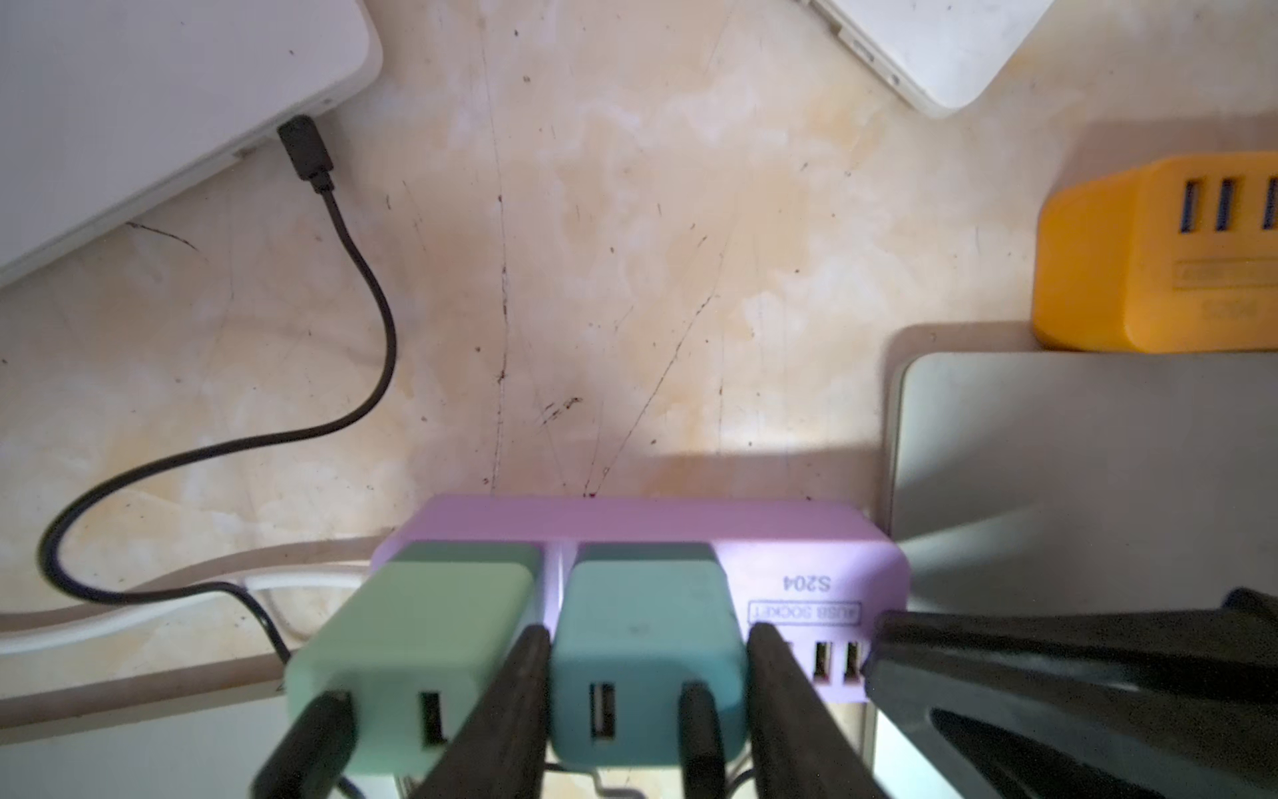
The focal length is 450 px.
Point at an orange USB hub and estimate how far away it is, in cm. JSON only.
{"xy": [1155, 273], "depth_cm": 12.0}
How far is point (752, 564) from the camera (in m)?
0.130
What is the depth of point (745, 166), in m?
0.145
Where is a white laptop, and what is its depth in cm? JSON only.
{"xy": [144, 90], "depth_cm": 12.8}
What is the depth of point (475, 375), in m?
0.154
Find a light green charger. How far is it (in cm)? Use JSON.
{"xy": [410, 647], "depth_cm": 8.7}
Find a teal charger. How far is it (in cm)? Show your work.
Position in the image: (649, 630)
Edge pixels: (551, 656), (746, 654)
Span in the image = √((746 - 551)² + (656 - 654)²) = 195 px
Physical span ≈ 3.8 cm
Distance = focal length · physical span / span in the image = 450 · 3.8 / 195 = 8.8 cm
